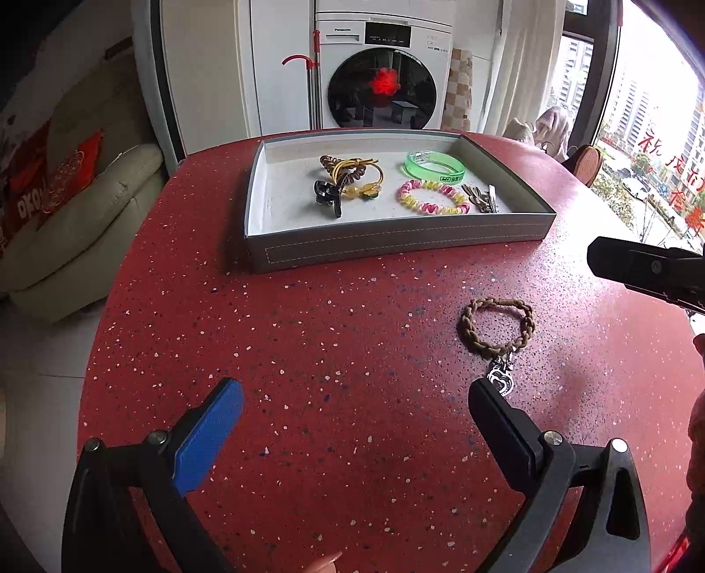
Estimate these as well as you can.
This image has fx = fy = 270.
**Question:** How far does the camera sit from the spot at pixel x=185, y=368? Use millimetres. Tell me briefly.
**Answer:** 152 mm, roughly.

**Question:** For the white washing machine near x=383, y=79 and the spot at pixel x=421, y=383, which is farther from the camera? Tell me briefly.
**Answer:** The white washing machine near x=383, y=79 is the more distant one.

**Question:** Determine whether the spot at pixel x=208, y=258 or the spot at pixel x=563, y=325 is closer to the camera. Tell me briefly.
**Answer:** The spot at pixel x=563, y=325 is nearer the lens.

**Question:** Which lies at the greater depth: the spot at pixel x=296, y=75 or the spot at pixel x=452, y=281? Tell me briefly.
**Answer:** Looks like the spot at pixel x=296, y=75.

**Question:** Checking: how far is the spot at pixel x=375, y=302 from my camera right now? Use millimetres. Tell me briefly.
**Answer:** Somewhere near 186 mm.

